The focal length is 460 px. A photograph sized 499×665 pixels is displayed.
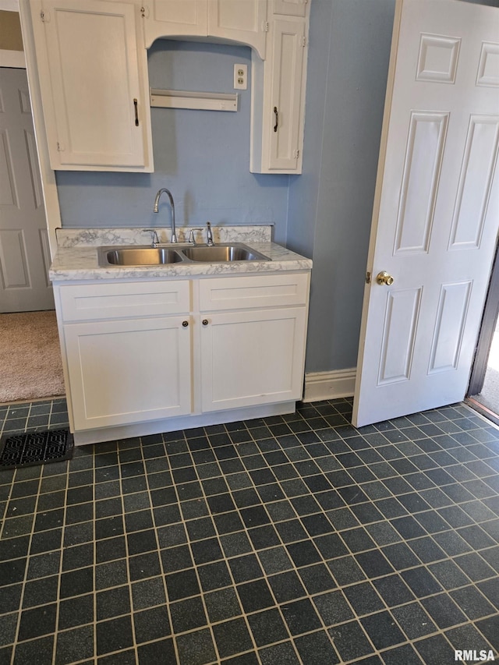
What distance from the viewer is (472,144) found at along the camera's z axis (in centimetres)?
228

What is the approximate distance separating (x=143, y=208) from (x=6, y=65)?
196 centimetres

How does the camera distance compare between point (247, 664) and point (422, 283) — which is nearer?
point (247, 664)

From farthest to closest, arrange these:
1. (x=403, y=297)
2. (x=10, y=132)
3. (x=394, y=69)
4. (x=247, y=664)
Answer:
(x=10, y=132)
(x=403, y=297)
(x=394, y=69)
(x=247, y=664)

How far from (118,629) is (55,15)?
2510 mm

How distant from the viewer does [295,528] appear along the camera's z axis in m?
1.85

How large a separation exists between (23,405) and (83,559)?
1306 millimetres

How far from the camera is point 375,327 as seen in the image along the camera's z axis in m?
2.38

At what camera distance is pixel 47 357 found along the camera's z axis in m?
3.24

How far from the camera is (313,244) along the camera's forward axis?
2566 mm

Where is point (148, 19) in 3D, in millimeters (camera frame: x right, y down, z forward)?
(-486, -1510, 2223)

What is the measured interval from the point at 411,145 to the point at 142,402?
179cm

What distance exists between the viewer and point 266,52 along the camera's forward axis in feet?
7.98

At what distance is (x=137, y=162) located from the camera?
241 centimetres

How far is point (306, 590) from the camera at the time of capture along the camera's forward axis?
5.19 feet

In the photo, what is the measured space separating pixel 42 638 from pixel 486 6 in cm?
302

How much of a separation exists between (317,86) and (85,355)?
179cm

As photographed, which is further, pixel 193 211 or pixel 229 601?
pixel 193 211

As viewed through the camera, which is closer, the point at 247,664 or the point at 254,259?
the point at 247,664

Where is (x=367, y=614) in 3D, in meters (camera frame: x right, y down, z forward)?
(0.39, 0.92, 1.50)

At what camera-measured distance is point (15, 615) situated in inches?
57.6

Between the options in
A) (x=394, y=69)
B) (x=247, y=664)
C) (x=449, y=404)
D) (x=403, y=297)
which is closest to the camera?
(x=247, y=664)

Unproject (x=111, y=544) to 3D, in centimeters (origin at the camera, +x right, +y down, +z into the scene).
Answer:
(-52, 80, 175)
